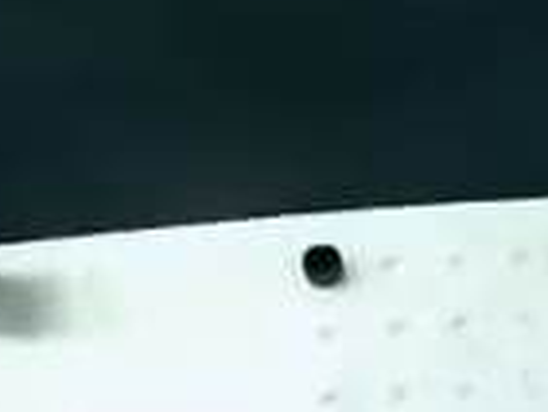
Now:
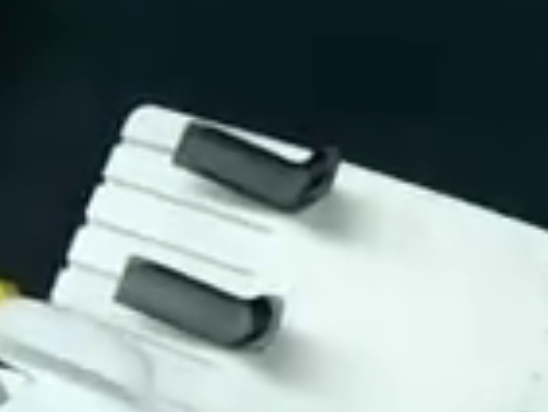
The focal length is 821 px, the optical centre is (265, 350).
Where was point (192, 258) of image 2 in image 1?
out of view
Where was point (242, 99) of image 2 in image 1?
out of view
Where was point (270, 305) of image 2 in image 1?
out of view
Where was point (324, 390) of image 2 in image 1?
out of view
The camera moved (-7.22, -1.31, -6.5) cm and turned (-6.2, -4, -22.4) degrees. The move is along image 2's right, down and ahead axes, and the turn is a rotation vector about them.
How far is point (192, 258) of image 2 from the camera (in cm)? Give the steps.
Same point in image 1: out of view, so can't triangulate
Depth by eye ≈ 33.8 cm
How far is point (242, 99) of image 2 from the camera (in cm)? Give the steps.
Same point in image 1: out of view, so can't triangulate
Depth by eye ≈ 35.4 cm
